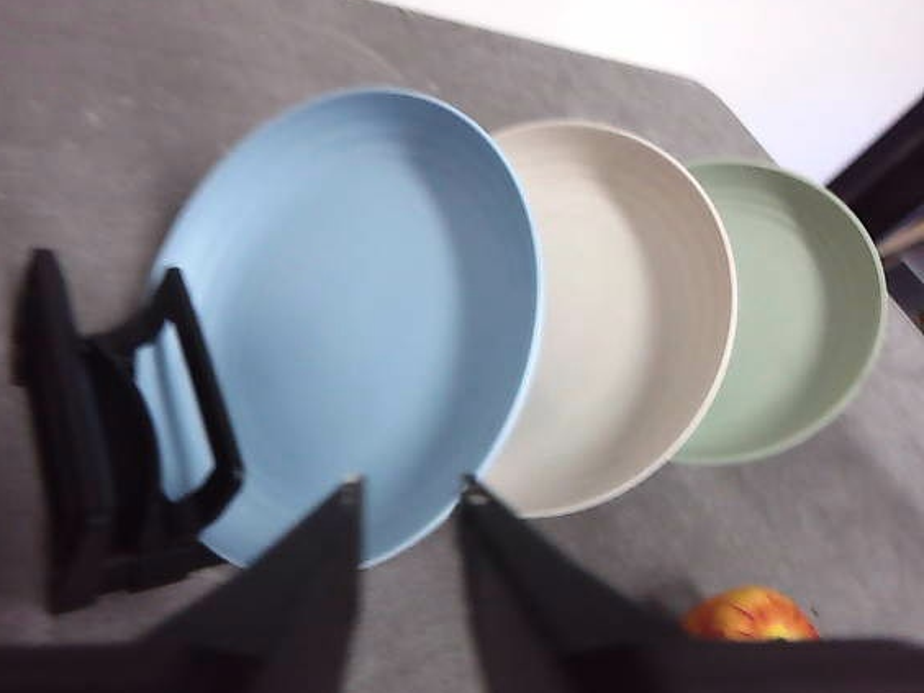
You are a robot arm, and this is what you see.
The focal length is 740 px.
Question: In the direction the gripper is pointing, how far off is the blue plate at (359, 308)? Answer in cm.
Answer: about 18.8 centimeters

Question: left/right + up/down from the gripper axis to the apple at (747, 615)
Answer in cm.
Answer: right by 16.8 centimeters and down by 18.3 centimeters

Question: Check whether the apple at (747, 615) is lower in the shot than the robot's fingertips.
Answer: yes

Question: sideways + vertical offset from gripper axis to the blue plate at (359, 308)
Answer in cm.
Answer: left by 2.2 centimeters and down by 2.3 centimeters

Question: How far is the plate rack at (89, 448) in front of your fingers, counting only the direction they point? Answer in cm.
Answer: about 10.9 centimeters

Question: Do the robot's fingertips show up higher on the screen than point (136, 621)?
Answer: yes

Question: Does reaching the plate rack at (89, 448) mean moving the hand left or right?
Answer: left

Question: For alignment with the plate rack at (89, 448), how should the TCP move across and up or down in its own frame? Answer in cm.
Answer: left by 10.8 centimeters and down by 4.7 centimeters

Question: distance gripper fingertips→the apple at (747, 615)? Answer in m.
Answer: about 0.312 meters

